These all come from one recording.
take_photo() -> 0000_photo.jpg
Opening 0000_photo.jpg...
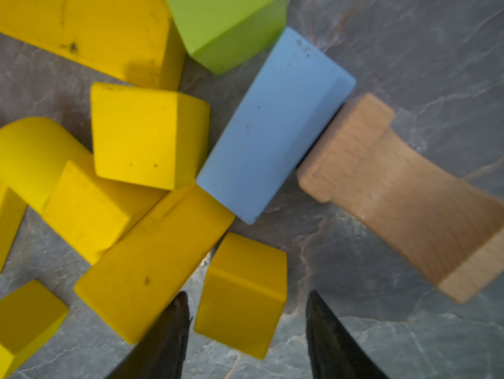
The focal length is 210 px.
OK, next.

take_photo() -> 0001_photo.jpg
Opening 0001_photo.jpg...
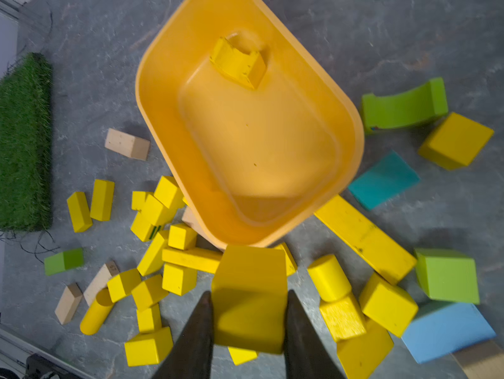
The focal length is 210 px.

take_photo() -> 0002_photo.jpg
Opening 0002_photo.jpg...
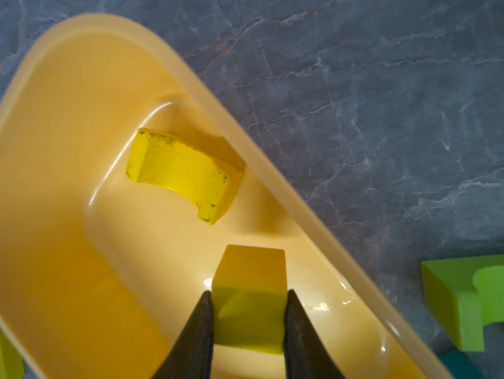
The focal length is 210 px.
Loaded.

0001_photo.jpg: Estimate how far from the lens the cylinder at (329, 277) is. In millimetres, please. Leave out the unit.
198

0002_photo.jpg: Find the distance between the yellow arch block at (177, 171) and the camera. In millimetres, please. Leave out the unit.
115

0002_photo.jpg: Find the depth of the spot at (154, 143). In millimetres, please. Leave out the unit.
113

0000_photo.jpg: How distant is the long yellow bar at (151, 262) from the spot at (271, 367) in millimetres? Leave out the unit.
91

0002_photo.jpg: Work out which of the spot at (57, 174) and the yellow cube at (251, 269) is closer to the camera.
yellow cube at (251, 269)

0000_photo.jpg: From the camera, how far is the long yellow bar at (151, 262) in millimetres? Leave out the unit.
82

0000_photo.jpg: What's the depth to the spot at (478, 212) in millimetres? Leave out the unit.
65

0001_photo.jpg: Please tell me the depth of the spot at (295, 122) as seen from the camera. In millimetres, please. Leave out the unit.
236

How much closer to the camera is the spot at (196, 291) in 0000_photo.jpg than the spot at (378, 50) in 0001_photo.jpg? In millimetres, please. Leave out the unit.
97

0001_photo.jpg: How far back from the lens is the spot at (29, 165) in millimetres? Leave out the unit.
391

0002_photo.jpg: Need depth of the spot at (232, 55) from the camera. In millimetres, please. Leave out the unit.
125

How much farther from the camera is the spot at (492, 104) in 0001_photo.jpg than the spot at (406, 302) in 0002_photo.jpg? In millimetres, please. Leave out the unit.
51

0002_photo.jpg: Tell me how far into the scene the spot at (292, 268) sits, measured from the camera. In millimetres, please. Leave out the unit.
137

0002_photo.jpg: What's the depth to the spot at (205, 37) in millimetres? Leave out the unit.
126

